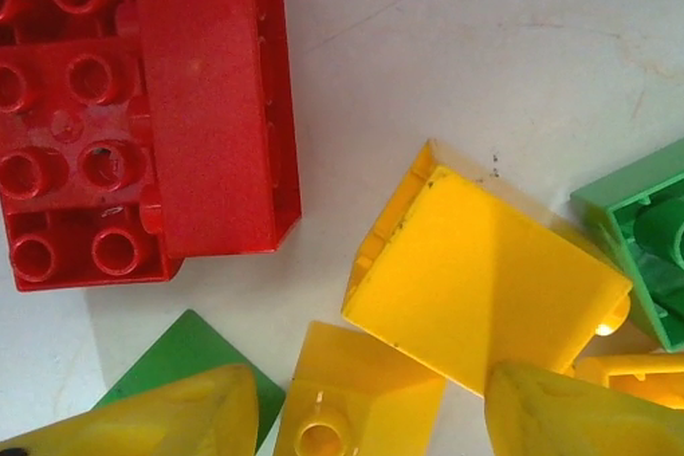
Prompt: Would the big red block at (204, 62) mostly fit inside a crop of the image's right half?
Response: No

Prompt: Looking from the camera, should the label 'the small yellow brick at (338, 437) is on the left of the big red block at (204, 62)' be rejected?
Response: Yes

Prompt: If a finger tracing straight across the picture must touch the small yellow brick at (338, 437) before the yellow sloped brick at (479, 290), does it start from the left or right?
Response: Left

